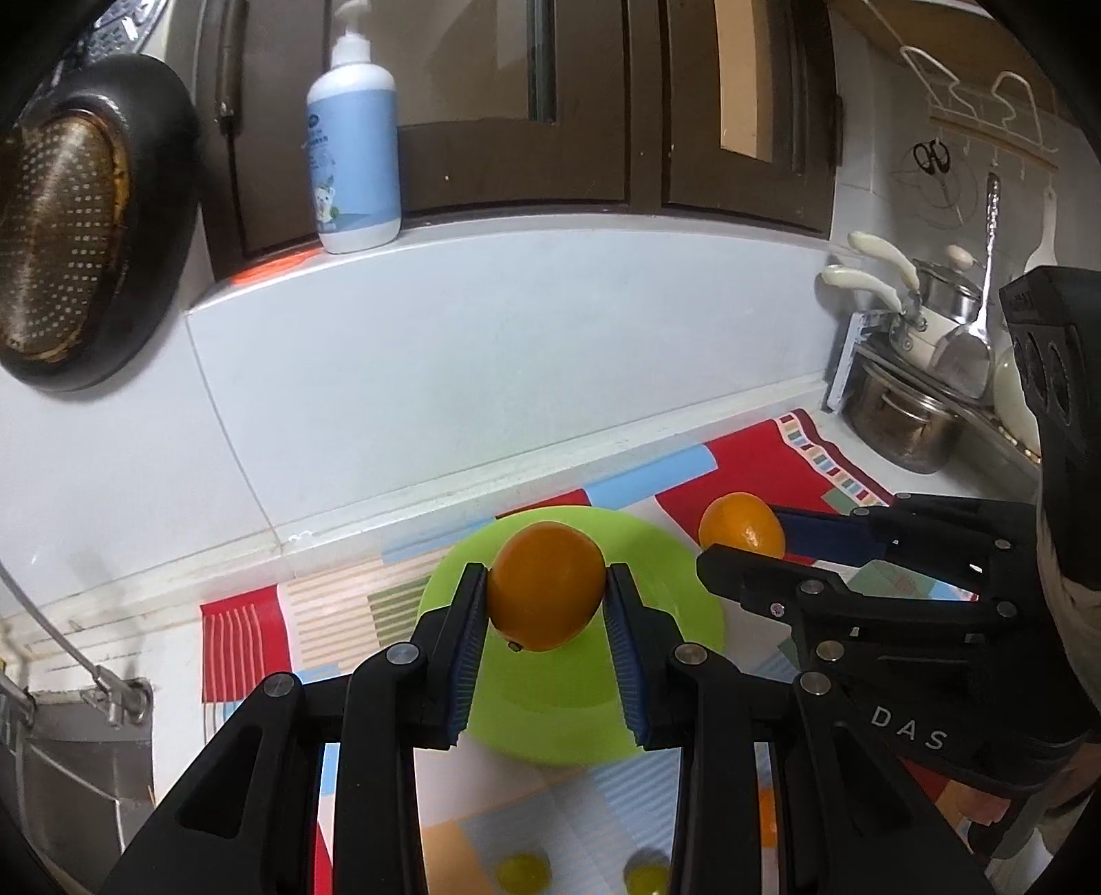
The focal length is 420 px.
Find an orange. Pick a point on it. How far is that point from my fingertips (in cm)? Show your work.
Where the fingertips would meet: pixel (544, 577), depth ≈ 13.1 cm
Orange: pixel (544, 585), depth ≈ 10.3 cm
Forward = object depth − fingertip depth = 10.3 − 13.1 = -2.8 cm
Right of the fingertips ≈ 0.0 cm
Down from the fingertips ≈ -0.5 cm
Total distance = √(forward² + right² + down²) = √((-2.8)² + 0.0² + (-0.5)²) = 2.8 cm
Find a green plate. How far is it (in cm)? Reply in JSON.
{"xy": [552, 706], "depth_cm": 24.1}
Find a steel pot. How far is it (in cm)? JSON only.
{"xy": [903, 424], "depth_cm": 40.6}
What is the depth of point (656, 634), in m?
0.09
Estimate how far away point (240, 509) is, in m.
0.27
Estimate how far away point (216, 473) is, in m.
0.24
